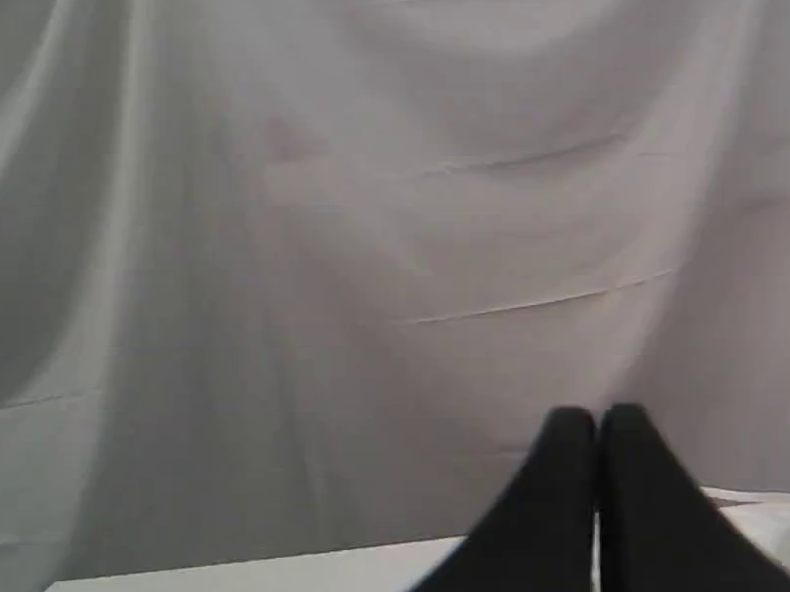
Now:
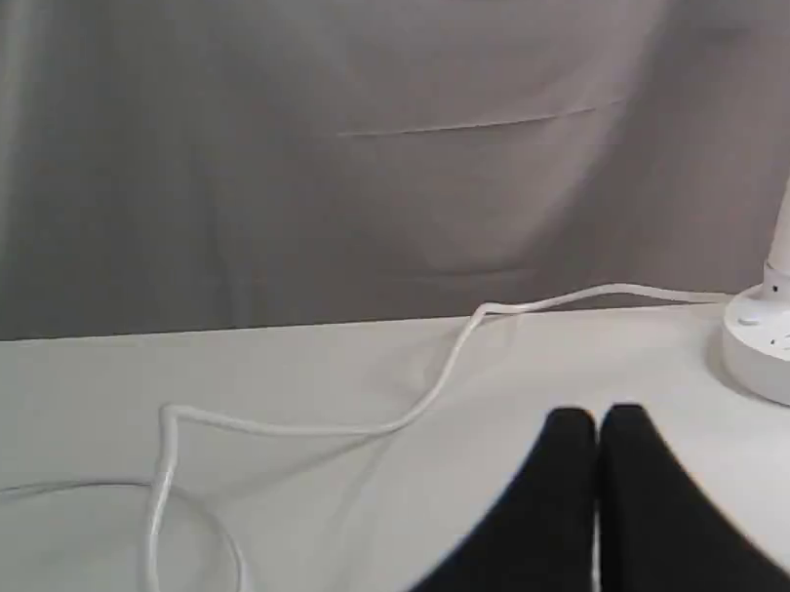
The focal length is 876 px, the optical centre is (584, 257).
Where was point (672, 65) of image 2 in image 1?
[717, 237]
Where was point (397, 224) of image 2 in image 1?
[461, 403]
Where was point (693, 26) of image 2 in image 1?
[735, 200]
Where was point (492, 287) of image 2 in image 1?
hidden
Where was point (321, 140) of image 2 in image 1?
[388, 327]
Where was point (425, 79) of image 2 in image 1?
[484, 264]
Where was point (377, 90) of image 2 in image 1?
[440, 276]
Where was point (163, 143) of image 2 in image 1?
[242, 339]
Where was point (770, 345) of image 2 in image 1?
out of view
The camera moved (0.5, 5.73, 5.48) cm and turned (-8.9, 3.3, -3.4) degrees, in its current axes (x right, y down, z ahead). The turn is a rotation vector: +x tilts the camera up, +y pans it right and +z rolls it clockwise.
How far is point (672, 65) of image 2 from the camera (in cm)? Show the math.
Match in image 1: (717, 237)
Lens distortion: small
Without the rotation = (717, 237) rotated by (8.9, -3.3, 3.4) degrees = (672, 106)
Disparity in y = 106 - 65 = 41 px
Pixels from centre = 106 - 257 = -151 px
Depth = (focal length × move down - pixels from centre × move ahead) / disparity = (876 × 5.73 - (-151) × 5.48) / 41 = (5019.48 - (-827.48)) / 41 = 5846.96 / 41 = 142.6 cm
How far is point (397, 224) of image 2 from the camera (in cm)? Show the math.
Match in image 1: (461, 403)
Lens distortion: small
Without the rotation = (461, 403) rotated by (8.9, -3.3, 3.4) degrees = (407, 257)
Disparity in y = 257 - 224 = 33 px
Pixels from centre = 257 - 257 = 0 px
Depth = (focal length × move down - pixels from centre × move ahead) / disparity = (876 × 5.73 - 0 × 5.48) / 33 = (5019.48 - 0) / 33 = 5019.48 / 33 = 152.1 cm
